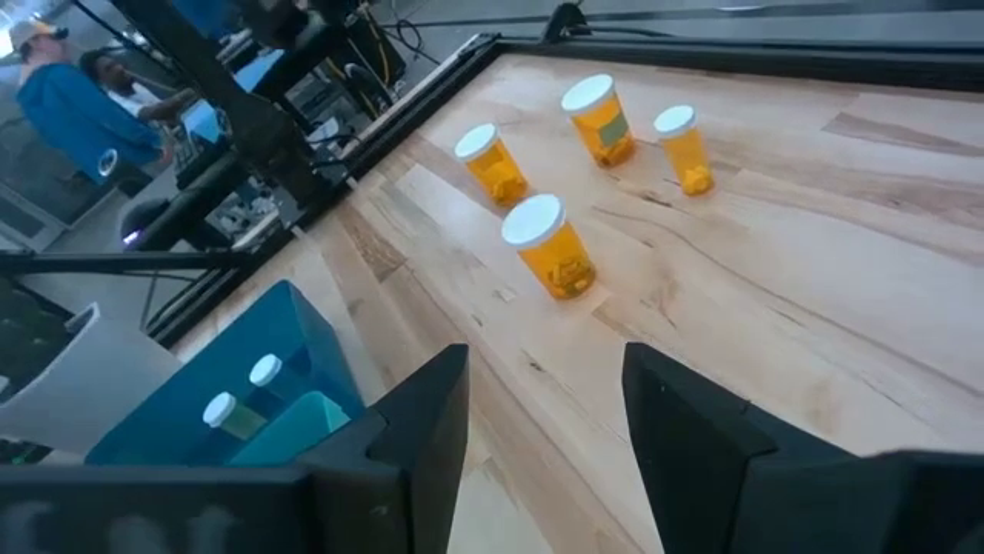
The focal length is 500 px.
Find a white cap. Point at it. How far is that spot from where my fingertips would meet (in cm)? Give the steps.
Where the fingertips would meet: pixel (546, 368), depth: about 10.9 cm
White cap: pixel (534, 220), depth: about 33.3 cm
Forward = object depth - fingertip depth = 33.3 - 10.9 = 22.4 cm
Right of the fingertips: about 1.4 cm
Down from the fingertips: about -6.0 cm
Total distance = sqrt(forward^2 + right^2 + down^2) = sqrt(22.4^2 + 1.4^2 + (-6.0)^2) = 23.2 cm
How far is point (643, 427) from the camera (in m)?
0.093
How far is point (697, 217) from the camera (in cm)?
35.1
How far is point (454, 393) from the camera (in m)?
0.084
